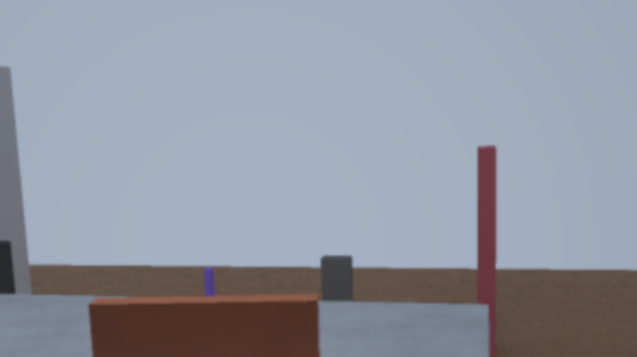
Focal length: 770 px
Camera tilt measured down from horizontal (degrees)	4
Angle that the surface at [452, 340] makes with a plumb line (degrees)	90
